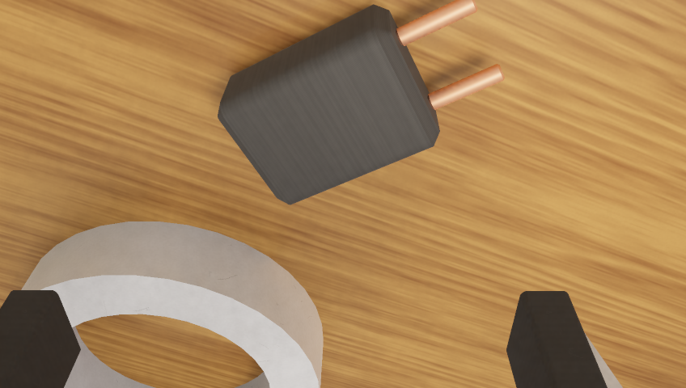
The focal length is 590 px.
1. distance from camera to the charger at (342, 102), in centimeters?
around 13.6cm
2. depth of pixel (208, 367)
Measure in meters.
around 0.232m
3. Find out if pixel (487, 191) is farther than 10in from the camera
no
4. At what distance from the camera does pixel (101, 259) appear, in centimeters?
around 17.4cm
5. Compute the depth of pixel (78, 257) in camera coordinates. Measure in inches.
around 7.0in
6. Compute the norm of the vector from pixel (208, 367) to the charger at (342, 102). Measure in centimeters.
around 14.2cm
